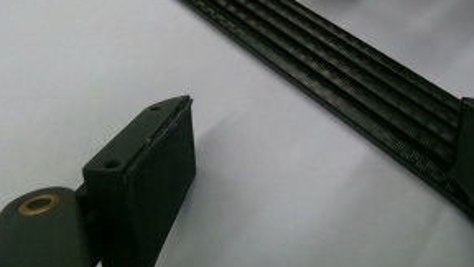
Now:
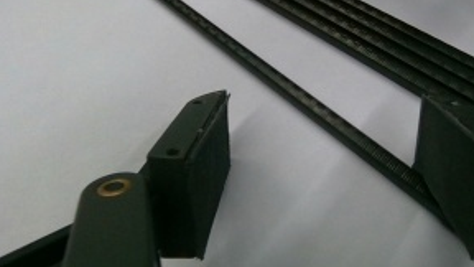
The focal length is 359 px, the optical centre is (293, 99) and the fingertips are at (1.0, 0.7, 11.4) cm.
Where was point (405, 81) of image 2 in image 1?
[381, 119]
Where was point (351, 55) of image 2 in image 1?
[326, 88]
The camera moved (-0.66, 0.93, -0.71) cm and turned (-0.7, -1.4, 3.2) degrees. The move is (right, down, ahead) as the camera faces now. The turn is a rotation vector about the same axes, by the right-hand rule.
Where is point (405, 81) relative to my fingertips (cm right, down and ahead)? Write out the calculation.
In image 1: (381, 119)
Lens distortion: small
Corrected for the turn = (381, 119) rotated by (0.7, 1.4, -3.2) degrees = (391, 110)
Parallax in y = 110 - 81 = 29 px
Pixels from centre = 110 - 99 = 11 px
Depth = (focal length * move down - pixels from centre * move ahead) / parallax = (359 * 0.93 - 11 * (-0.71)) / 29 = (333.87 - (-7.81)) / 29 = 341.68 / 29 = 11.8 cm
Right of the camera = (x - centre x) * depth / focal length = (405 - 293) * 11.8 / 359 = 3.7 cm
Down from the camera = (y - centre y) * depth / focal length = (81 - 99) * 11.8 / 359 = -0.6 cm
From the fingertips = (right, down, depth) - fingertips = (3.7, -0.6, 11.8) - (1.0, 0.7, 11.4) = (2.7, -1.3, 0.4) cm
If I closed now, would that point be between the fingertips? maybe
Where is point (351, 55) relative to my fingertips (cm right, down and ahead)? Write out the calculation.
In image 1: (326, 88)
Lens distortion: small
Corrected for the turn = (326, 88) rotated by (0.7, 1.4, -3.2) degrees = (334, 82)
Parallax in y = 82 - 55 = 27 px
Pixels from centre = 82 - 99 = -17 px
Depth = (focal length * move down - pixels from centre * move ahead) / parallax = (359 * 0.93 - (-17) * (-0.71)) / 27 = (333.87 - 12.07) / 27 = 321.8 / 27 = 11.9 cm
Right of the camera = (x - centre x) * depth / focal length = (351 - 293) * 11.9 / 359 = 1.9 cm
Down from the camera = (y - centre y) * depth / focal length = (55 - 99) * 11.9 / 359 = -1.5 cm
From the fingertips = (right, down, depth) - fingertips = (1.9, -1.5, 11.9) - (1.0, 0.7, 11.4) = (0.9, -2.2, 0.5) cm
If I closed now, would that point be between the fingertips? no
